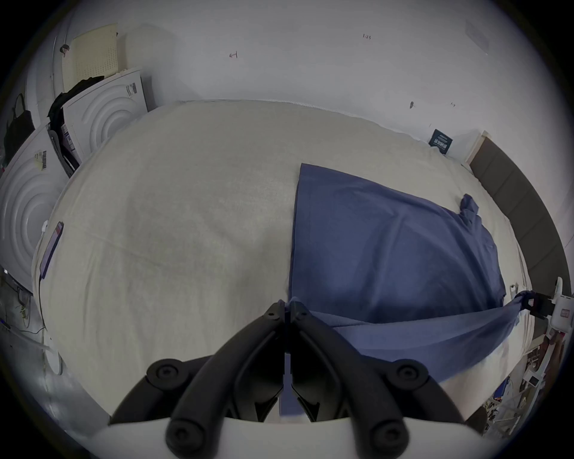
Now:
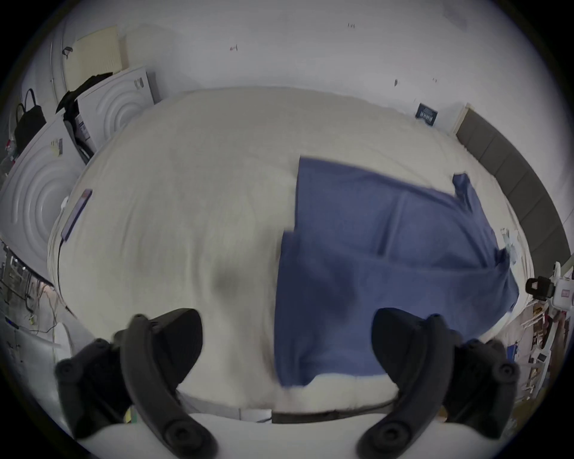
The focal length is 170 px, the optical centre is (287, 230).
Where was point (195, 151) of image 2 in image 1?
[155, 196]
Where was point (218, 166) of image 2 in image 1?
[173, 229]
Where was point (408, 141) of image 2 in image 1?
[428, 183]
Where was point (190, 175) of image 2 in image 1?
[142, 237]
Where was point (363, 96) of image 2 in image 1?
[376, 116]
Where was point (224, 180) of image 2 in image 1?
[175, 257]
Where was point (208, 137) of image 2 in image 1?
[175, 172]
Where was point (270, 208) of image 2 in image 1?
[227, 318]
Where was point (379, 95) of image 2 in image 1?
[394, 116]
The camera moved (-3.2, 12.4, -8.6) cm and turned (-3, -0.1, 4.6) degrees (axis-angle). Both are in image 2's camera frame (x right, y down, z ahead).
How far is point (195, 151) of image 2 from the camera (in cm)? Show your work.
Match in image 1: (155, 196)
Lens distortion: too large to triangulate
Depth ≈ 32.4 cm
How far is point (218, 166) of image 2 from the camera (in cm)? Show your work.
Match in image 1: (173, 229)
Lens distortion: too large to triangulate
Depth ≈ 29.7 cm
